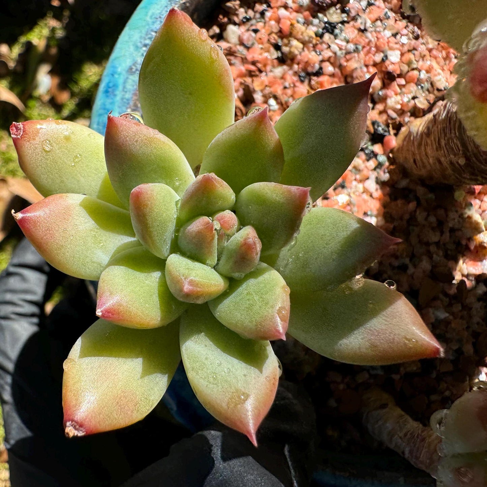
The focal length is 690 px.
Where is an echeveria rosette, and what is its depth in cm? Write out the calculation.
Location: (207, 240)
Edge pixels: (108, 120), (353, 363)
Size in pixels = √((353 - 108)² + (363 - 120)²) = 345 px
Actual size ≈ 5.6 cm
Depth = focal length · actual size / size in pixels = 690 · 5.6 / 345 = 11.2 cm
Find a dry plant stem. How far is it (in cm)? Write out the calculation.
Location: (400, 431)
Edge pixels: (364, 397), (436, 465)
Size in pixels = √((436 - 364)² + (465 - 397)²) = 99 px
Actual size ≈ 2.0 cm
Depth = focal length · actual size / size in pixels = 690 · 2.0 / 99 = 13.9 cm
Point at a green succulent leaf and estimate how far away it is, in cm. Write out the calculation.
Location: (185, 86)
Edge pixels: (174, 8), (199, 163)
Size in pixels = √((199 - 174)² + (163 - 8)²) = 157 px
Actual size ≈ 2.7 cm
Depth = focal length · actual size / size in pixels = 690 · 2.7 / 157 = 11.9 cm
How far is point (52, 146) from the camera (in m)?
0.12
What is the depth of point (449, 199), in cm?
15.9
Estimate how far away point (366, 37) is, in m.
0.17
